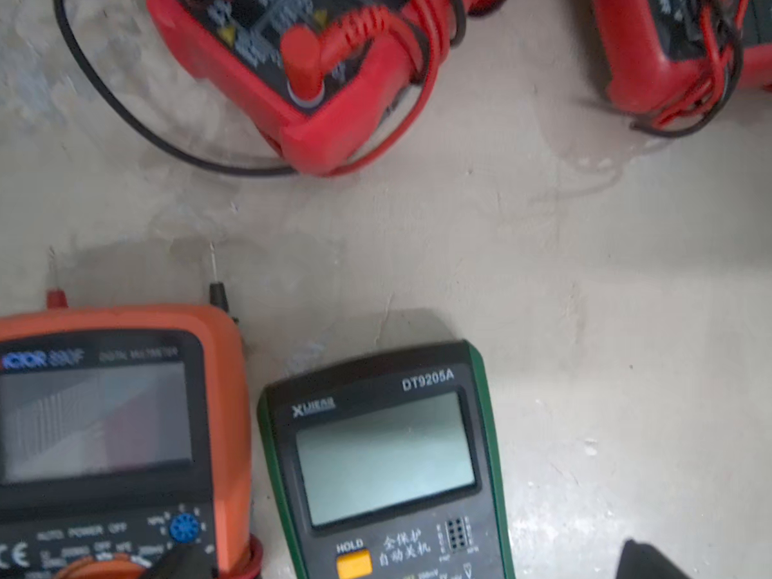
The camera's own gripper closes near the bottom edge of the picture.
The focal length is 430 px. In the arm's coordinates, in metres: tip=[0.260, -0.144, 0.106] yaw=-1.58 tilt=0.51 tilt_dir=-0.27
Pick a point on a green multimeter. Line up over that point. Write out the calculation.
Green multimeter: at (385, 455)
Going straight down, the gripper lands at: (390, 473)
Gap right in the image ≈ -0.001 m
Gap up in the image ≈ 0.006 m
Image right, in the arm's axes = (cos(yaw), sin(yaw)) = (cos(-1.58), sin(-1.58)) = (-0.009, -1.000)
Image up, in the arm's axes = (-sin(yaw), cos(yaw)) = (1.000, -0.009)
Move = gap right * image right + gap up * image up = -0.001 * (-0.009, -1.000) + 0.006 * (1.000, -0.009) = (0.006, 0.001) m
Target = tip + move = (0.260, -0.144) + (0.006, 0.001) = (0.266, -0.143) m
Length of the move = sqrt(0.006^2 + 0.001^2) = 0.006 m
Already lined up (within 0.02 m)? 0.006 < 0.02, so yes
